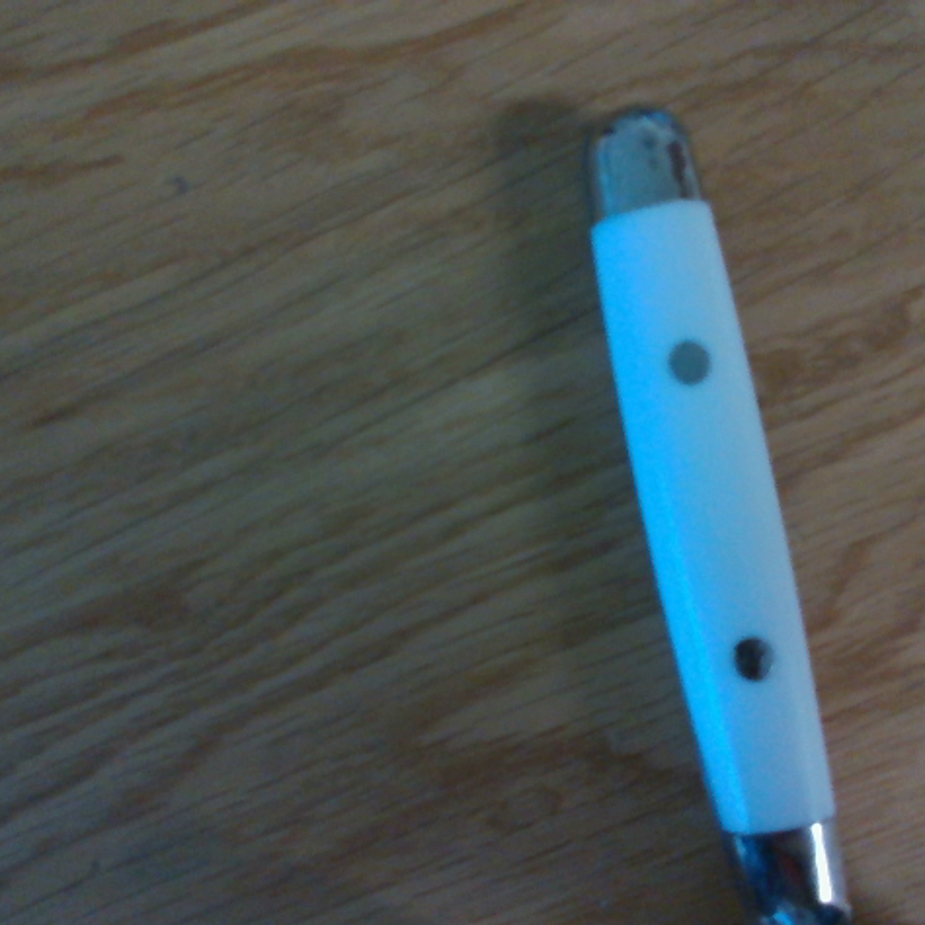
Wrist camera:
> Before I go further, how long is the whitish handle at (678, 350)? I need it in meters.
Roughly 0.067 m.
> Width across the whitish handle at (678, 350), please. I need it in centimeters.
My estimate is 1.4 cm.
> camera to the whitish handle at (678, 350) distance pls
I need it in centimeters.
Roughly 12.5 cm from the viewpoint.
